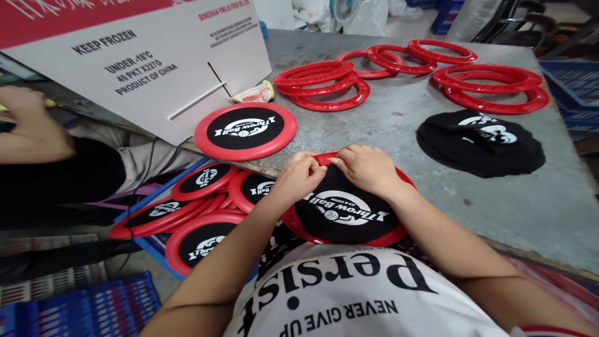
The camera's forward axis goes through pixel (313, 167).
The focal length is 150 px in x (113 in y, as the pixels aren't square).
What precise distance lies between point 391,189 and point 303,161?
150 millimetres

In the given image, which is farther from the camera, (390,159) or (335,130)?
(335,130)

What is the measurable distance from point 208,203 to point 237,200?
251 mm

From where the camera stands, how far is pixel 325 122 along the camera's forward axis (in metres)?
0.47

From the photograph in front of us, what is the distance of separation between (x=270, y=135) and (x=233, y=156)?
0.13m

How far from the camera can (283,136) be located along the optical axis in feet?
1.38

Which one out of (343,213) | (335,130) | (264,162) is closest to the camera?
(343,213)

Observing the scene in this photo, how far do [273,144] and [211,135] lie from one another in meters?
0.19

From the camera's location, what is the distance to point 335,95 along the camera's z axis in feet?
1.76

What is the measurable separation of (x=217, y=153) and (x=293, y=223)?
0.31 m

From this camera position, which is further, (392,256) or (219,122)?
(219,122)

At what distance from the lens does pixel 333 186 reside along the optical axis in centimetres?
30.2

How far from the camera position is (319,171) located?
268 millimetres

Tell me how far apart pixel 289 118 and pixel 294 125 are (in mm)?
35

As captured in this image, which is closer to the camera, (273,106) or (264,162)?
(264,162)

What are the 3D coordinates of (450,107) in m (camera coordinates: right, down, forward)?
(0.450, -0.262, 0.484)

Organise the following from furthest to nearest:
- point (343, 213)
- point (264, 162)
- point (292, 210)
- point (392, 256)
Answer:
1. point (264, 162)
2. point (292, 210)
3. point (343, 213)
4. point (392, 256)

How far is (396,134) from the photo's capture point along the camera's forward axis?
43.5 cm

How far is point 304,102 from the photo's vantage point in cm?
50.8

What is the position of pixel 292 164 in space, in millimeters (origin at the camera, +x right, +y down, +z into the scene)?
(-36, -9, 258)

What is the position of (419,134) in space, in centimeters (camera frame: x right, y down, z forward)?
(30.6, -13.0, 42.3)

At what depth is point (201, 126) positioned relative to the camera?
435 millimetres

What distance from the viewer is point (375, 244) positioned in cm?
31.2
